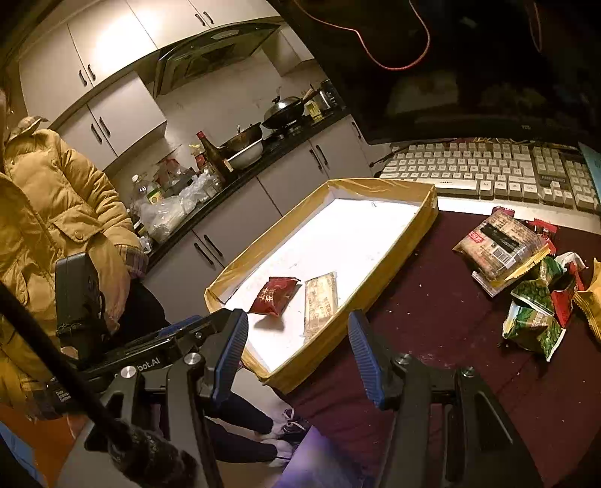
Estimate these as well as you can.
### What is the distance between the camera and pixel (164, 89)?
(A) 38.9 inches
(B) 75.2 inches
(A)

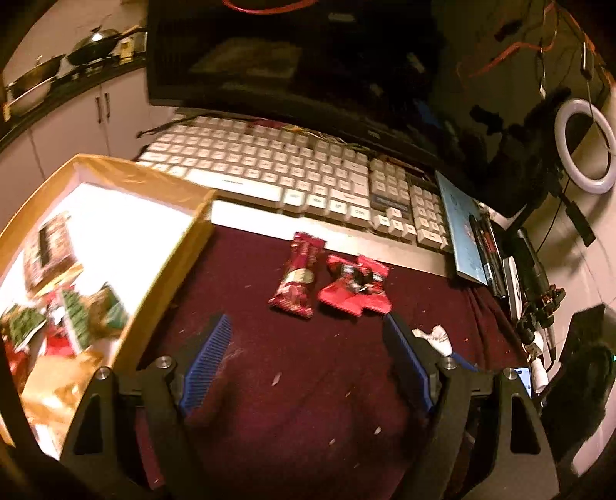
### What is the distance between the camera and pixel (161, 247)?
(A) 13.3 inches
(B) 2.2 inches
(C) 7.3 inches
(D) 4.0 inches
(C)

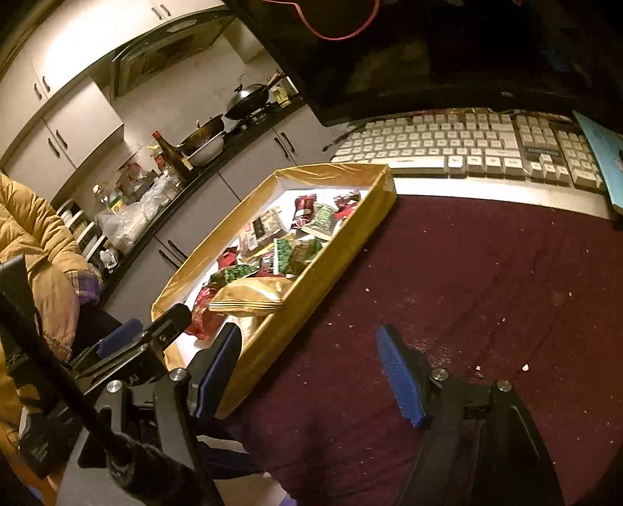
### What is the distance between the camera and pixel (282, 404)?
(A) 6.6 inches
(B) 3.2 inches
(A)

